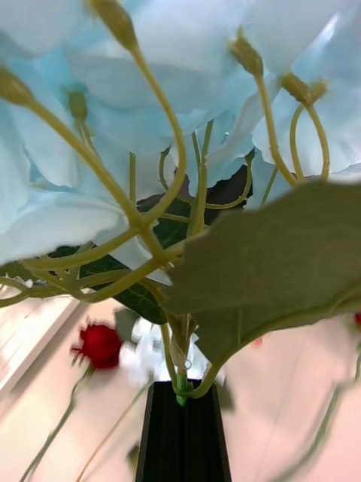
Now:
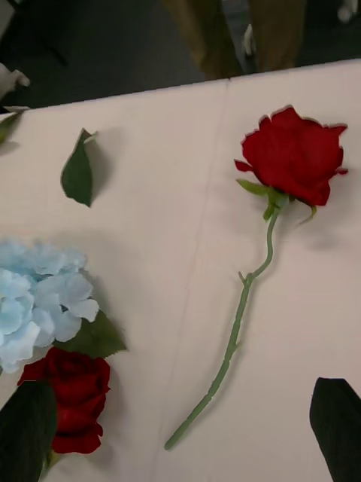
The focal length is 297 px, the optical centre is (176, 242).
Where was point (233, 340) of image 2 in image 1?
[321, 429]
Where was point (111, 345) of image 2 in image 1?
[222, 404]
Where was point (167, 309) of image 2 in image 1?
[271, 390]
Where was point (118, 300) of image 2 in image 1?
[232, 373]
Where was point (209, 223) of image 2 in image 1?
[311, 338]
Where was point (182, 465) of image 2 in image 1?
out of view
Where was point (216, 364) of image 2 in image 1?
[305, 443]
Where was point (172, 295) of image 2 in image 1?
[276, 381]
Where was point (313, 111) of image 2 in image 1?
out of view
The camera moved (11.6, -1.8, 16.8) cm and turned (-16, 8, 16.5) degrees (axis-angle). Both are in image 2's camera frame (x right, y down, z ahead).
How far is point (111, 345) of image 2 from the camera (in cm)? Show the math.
Same point in image 1: (222, 404)
Lens distortion: small
Corrected for the turn = (222, 404) rotated by (16, -8, -16.5) degrees = (206, 296)
Shift in x = 206 - 111 = 95 px
Pixels from centre = 206 - 176 = 30 px
Depth = (focal length × move right - pixels from centre × move ahead) / shift = (297 × 11.6 - 30 × 16.8) / 95 = (3445.2 - 504) / 95 = 2941.2 / 95 = 31.0 cm
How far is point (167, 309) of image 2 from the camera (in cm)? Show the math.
Same point in image 1: (271, 390)
Lens distortion: small
Corrected for the turn = (271, 390) rotated by (16, -8, -16.5) degrees = (244, 272)
Shift in x = 244 - 167 = 77 px
Pixels from centre = 244 - 176 = 68 px
Depth = (focal length × move right - pixels from centre × move ahead) / shift = (297 × 11.6 - 68 × 16.8) / 77 = (3445.2 - 1142.4) / 77 = 2302.8 / 77 = 29.9 cm
